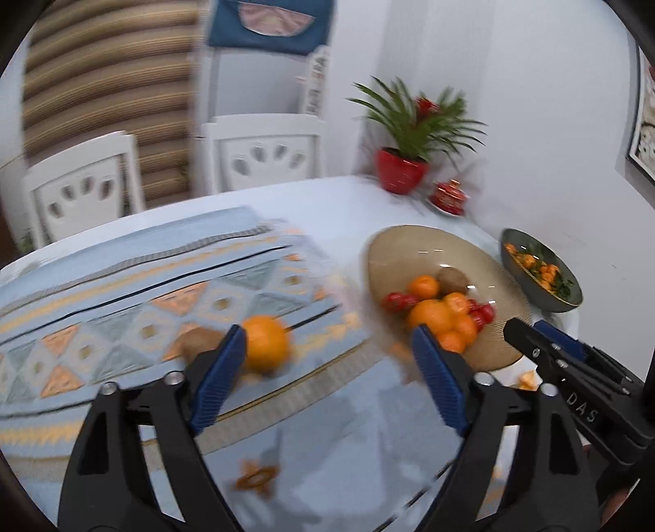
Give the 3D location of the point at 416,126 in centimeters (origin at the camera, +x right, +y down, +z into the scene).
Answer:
(23.5, -36.1, 57.2)

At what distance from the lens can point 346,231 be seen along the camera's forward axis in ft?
1.60

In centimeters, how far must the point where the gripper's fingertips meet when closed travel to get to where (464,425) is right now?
8.6

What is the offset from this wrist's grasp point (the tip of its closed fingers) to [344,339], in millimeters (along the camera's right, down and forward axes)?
(20, 53, 148)

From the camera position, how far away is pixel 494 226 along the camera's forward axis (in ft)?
2.02

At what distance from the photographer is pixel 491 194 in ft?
1.95

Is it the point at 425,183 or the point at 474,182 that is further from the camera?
the point at 425,183

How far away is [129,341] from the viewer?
214 millimetres

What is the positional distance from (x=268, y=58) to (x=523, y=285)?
3.909 ft

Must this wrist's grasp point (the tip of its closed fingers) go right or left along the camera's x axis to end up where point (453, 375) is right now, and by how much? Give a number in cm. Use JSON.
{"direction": "right", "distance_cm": 4.6}

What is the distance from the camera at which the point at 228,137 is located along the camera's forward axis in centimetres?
55.6

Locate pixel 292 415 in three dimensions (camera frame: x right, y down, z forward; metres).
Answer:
(-0.032, 0.142, 0.203)

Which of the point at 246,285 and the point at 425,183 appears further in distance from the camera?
the point at 425,183

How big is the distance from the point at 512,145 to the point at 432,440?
27.41 inches

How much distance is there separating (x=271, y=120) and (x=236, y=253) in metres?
0.45

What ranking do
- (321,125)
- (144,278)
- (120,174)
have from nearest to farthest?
1. (144,278)
2. (120,174)
3. (321,125)

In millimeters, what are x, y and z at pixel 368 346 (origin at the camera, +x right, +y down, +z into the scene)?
(46, 96, 273)

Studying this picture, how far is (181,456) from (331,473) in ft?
0.61

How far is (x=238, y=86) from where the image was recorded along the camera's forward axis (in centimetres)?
82.9

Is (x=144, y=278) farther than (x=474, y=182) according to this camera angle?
No

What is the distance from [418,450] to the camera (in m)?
0.18

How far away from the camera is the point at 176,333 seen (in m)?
0.24

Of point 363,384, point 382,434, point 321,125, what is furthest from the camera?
point 321,125

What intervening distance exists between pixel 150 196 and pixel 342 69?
1480 mm

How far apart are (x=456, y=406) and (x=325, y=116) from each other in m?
0.90

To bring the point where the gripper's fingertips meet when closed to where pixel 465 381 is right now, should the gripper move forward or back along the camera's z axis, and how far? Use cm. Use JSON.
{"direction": "back", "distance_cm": 5.8}

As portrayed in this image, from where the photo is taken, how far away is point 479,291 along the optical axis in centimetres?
37.1
